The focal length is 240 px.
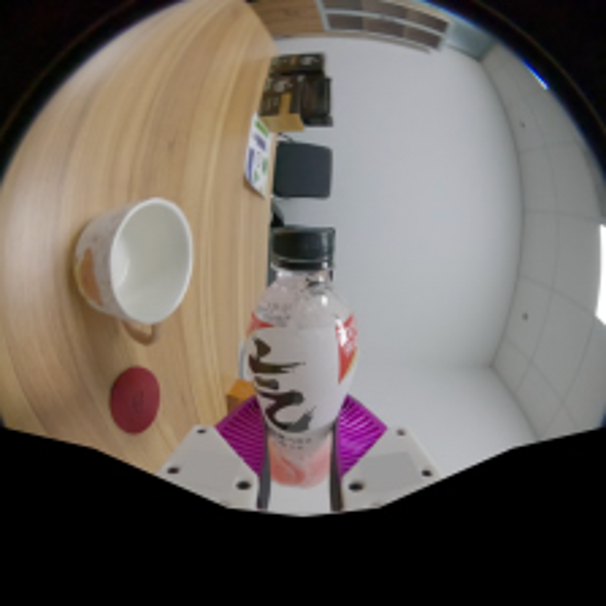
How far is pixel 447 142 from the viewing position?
125.0 centimetres

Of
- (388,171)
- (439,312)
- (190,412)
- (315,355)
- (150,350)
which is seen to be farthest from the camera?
(439,312)

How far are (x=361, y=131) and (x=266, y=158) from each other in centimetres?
132.3

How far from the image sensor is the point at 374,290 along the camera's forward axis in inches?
67.98

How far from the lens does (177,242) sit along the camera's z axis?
177 mm

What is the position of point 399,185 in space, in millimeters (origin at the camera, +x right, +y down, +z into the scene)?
(689, -843, 1457)

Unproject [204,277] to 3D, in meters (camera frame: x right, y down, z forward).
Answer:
(-0.160, -0.040, 0.358)

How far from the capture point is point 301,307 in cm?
9.0

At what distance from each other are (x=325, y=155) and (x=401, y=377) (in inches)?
67.10

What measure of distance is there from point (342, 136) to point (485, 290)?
1701mm

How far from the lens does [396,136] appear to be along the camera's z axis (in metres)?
1.328

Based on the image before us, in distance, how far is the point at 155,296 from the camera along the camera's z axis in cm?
17.4

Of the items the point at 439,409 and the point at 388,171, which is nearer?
the point at 439,409

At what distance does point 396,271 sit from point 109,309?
5.767 feet

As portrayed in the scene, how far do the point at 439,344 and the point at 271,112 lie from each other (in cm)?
202.2

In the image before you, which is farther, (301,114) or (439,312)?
(439,312)

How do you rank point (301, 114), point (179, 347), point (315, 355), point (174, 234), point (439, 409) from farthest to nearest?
1. point (439, 409)
2. point (301, 114)
3. point (179, 347)
4. point (174, 234)
5. point (315, 355)

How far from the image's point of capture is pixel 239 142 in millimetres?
379

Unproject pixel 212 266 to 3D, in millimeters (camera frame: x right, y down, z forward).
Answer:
(-154, -61, 379)

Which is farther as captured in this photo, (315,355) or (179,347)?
(179,347)

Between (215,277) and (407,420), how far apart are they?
4.634 feet

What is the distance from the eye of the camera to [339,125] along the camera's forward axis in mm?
1371

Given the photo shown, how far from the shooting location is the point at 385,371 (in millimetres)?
1775
